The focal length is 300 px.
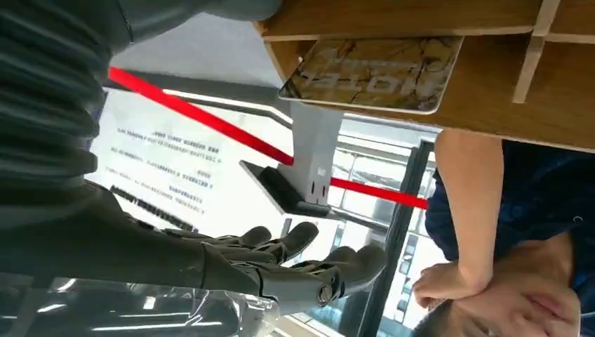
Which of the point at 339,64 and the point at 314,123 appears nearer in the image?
the point at 339,64

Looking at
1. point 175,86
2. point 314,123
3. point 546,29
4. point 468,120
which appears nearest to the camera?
point 546,29

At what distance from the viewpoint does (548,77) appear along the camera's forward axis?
10.8 cm

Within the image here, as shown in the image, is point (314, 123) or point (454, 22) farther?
point (314, 123)

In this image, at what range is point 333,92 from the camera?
101 mm

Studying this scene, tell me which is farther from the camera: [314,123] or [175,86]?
[175,86]

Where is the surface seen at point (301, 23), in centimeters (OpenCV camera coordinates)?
(0.1, -6.2, 12.7)

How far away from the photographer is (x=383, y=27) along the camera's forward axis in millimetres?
109

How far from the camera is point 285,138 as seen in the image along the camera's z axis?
3038mm

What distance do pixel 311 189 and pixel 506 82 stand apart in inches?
43.93

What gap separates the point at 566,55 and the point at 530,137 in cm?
3.2

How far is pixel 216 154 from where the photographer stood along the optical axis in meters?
3.17

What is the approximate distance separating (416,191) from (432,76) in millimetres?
3330

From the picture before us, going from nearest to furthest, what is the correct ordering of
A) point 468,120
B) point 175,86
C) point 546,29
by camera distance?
point 546,29, point 468,120, point 175,86

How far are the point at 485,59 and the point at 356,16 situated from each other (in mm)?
54

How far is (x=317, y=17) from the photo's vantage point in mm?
124

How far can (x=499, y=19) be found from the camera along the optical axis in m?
0.09

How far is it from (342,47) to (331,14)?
1.7cm

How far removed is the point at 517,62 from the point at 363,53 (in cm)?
6.0

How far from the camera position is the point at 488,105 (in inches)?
4.54

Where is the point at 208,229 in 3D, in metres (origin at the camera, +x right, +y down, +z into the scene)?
(-0.909, 0.597, 3.065)

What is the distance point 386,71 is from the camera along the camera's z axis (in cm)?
9.9

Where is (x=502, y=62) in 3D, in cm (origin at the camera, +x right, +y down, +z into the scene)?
(7.9, -4.2, 11.6)
